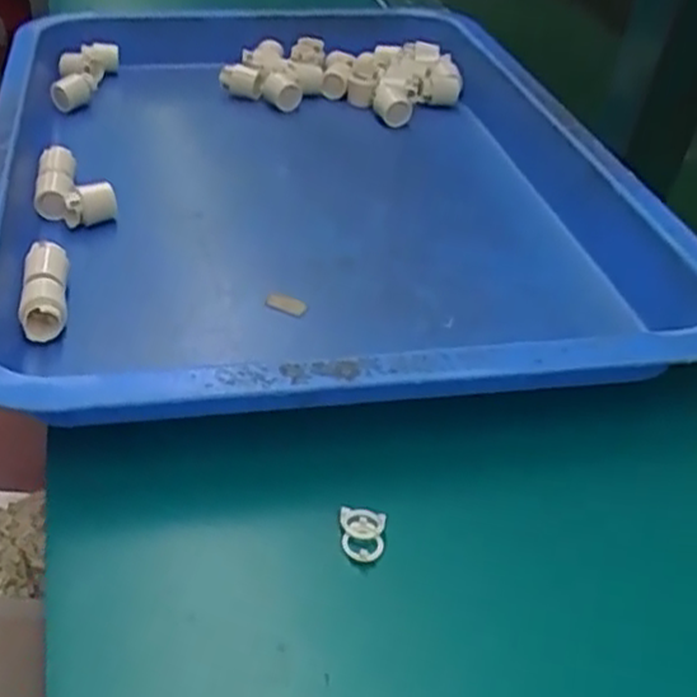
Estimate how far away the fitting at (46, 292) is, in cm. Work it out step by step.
Edge pixels: (46, 241), (41, 343)
Physical span: about 4.8 cm
Span in the image = sqrt((46 - 41)^2 + (343 - 241)^2) = 102 px
Focal length: about 830 px
Distance from the camera = focal length * physical span / span in the image = 830 * 4.8 / 102 = 39.1 cm
